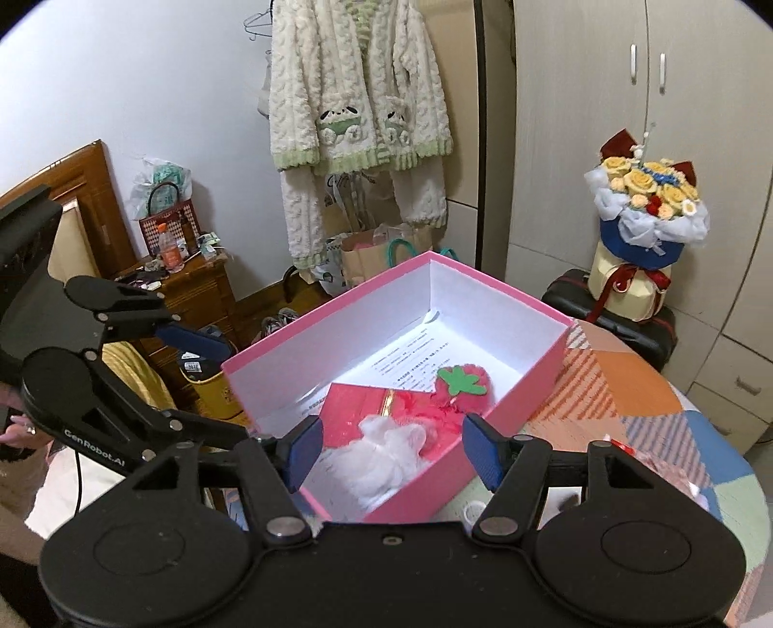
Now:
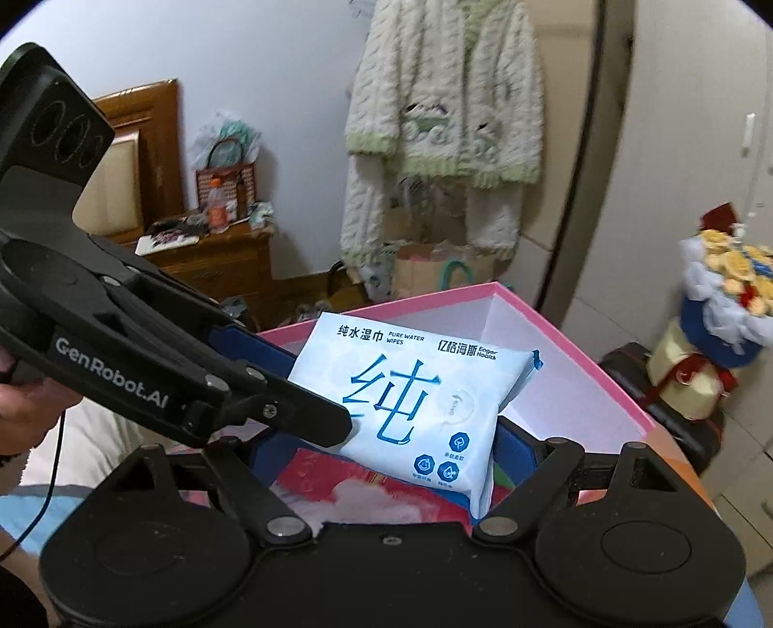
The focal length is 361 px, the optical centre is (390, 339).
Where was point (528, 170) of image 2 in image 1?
[441, 143]
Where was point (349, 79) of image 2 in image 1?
[258, 96]
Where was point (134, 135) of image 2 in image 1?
[73, 203]
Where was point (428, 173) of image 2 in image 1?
[352, 170]
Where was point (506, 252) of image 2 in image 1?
[439, 220]
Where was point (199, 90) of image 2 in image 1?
[123, 145]
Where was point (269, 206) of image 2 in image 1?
[214, 235]
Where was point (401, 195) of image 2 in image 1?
[332, 192]
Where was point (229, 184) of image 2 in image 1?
[173, 225]
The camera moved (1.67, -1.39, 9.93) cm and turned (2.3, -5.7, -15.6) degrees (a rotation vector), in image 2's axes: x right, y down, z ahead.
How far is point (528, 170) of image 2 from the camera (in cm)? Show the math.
Match in image 1: (441, 143)
Lens distortion: too large to triangulate
Estimated depth ≈ 87.0 cm
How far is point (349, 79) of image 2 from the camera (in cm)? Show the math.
Match in image 1: (258, 96)
Lens distortion: too large to triangulate
Estimated depth ≈ 114.1 cm
